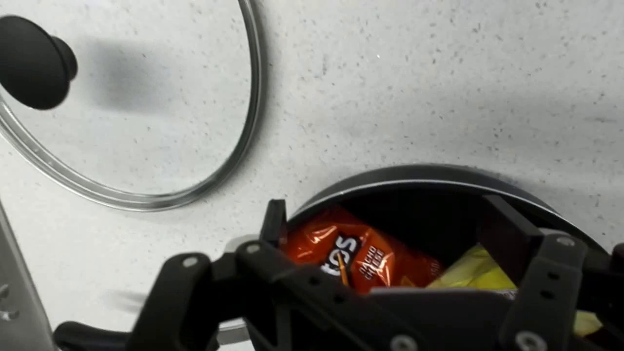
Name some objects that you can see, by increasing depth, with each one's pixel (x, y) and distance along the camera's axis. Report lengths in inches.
1. yellow chip bag: [477, 269], 9.0 in
2. red chip bag: [364, 258], 10.6 in
3. black pot: [433, 209], 10.9 in
4. glass pot lid: [136, 106], 11.8 in

